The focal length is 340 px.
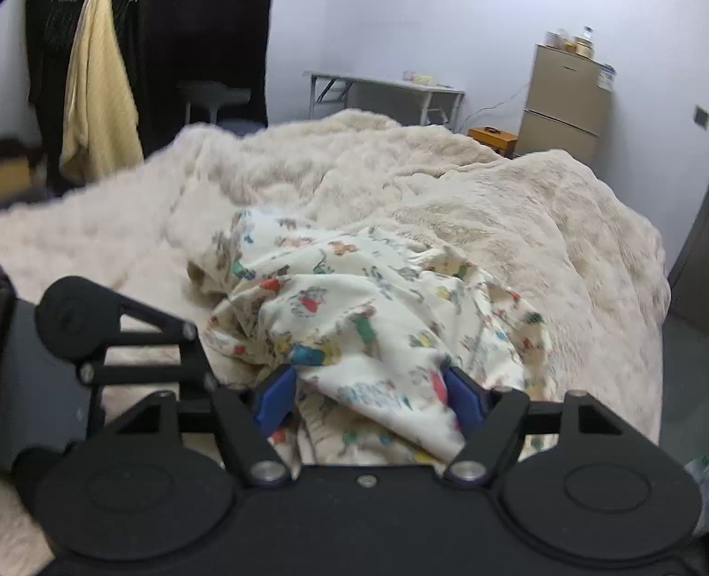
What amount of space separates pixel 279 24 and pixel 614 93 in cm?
209.2

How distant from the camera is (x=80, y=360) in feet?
0.420

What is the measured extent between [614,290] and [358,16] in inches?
97.12

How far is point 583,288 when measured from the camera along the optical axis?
37.3 centimetres

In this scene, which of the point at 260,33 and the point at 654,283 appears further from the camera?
the point at 260,33

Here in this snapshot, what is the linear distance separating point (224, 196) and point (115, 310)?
0.641 metres

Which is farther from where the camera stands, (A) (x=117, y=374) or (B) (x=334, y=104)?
(B) (x=334, y=104)

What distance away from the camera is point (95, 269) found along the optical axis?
479mm

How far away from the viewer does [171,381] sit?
0.148 meters

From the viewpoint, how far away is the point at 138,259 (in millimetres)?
523

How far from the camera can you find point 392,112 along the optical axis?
192.1cm

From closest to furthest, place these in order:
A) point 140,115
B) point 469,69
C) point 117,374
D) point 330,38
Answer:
1. point 117,374
2. point 140,115
3. point 469,69
4. point 330,38

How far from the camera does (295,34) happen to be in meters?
1.941

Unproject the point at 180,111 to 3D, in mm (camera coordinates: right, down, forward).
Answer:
(-913, -918, 1445)

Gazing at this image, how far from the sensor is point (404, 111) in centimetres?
185.2

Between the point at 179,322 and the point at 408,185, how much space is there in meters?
0.735

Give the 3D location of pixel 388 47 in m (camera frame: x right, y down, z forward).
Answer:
(0.208, -1.614, 1.865)

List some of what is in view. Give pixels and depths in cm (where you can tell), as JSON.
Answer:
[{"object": "printed garment", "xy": [357, 314]}, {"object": "fluffy cream blanket", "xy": [495, 213], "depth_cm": 48.6}]
